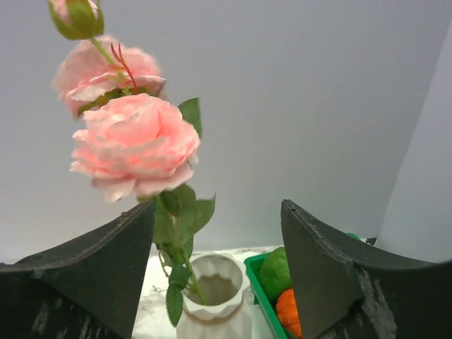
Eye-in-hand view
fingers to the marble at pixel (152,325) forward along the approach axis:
0.7 inches
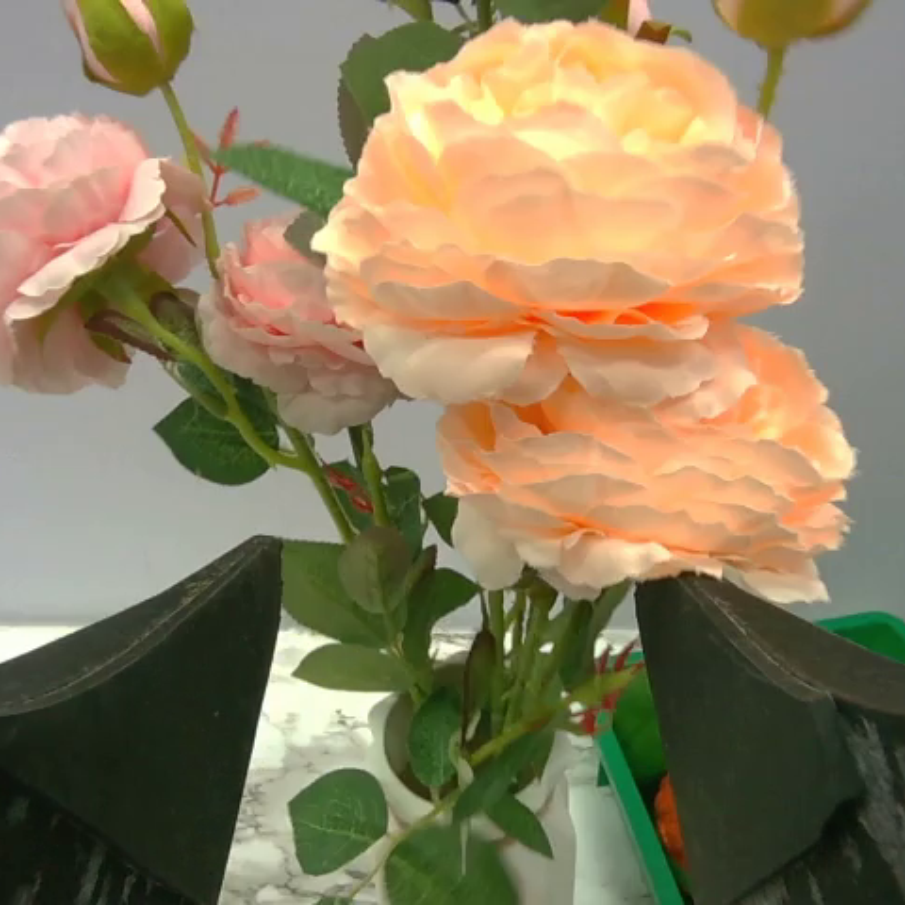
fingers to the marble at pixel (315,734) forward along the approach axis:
4.3 inches
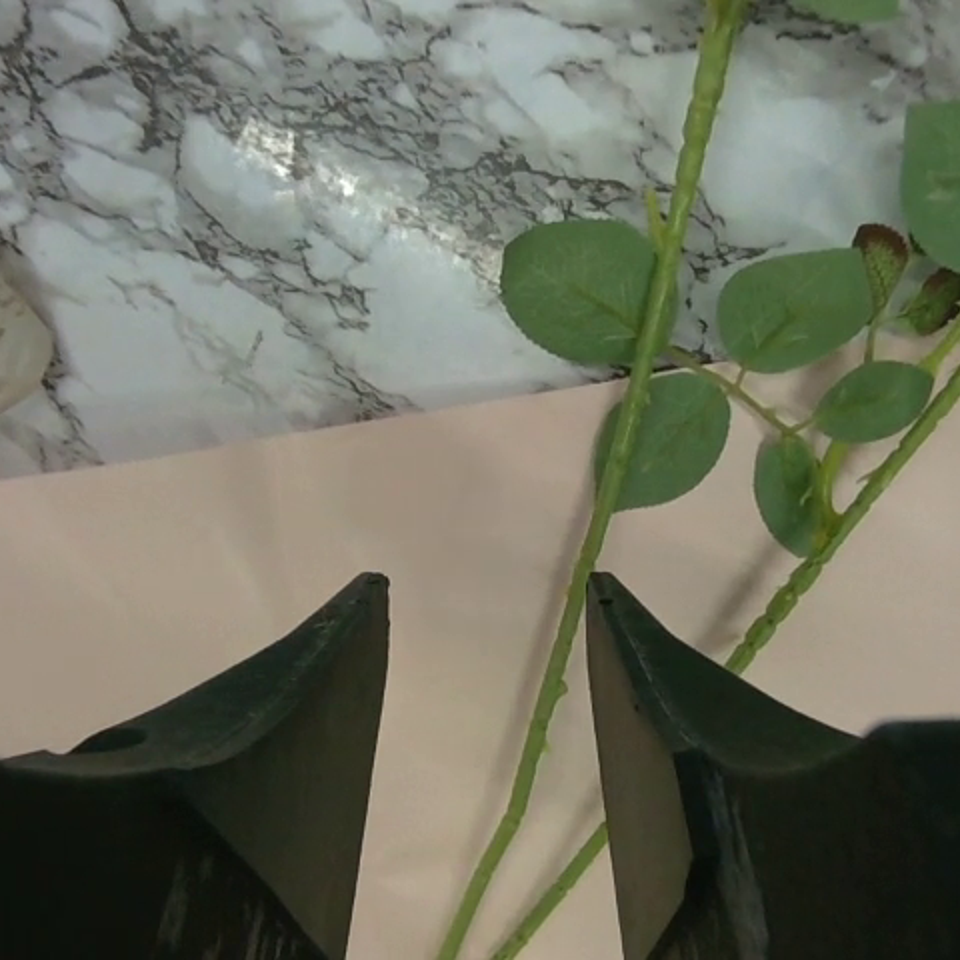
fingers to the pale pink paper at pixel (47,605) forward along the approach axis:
1.7 inches
